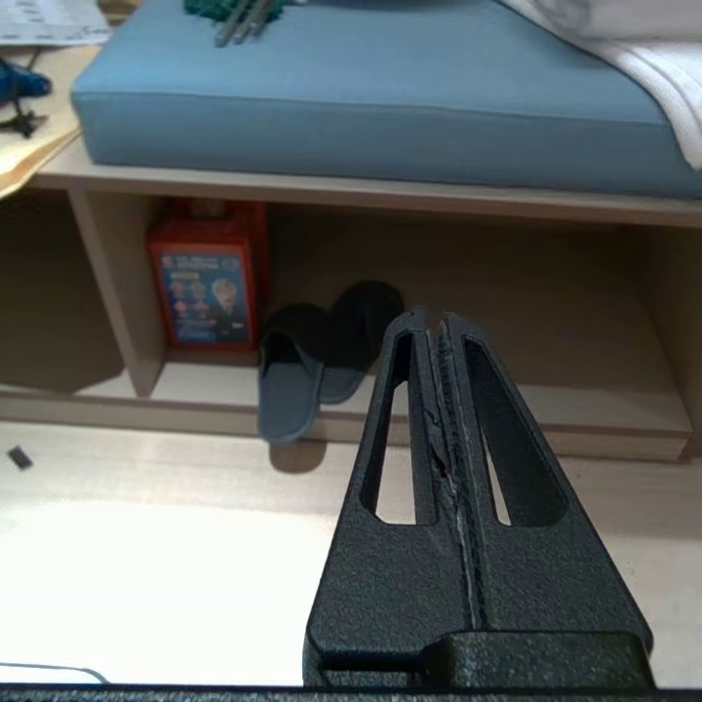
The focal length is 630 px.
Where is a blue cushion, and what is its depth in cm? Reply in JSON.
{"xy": [380, 89], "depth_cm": 63.9}
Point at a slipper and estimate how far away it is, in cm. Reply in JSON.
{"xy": [368, 305], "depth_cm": 105.5}
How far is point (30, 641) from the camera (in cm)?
74.1
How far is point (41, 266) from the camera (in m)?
1.098
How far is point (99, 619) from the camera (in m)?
0.762
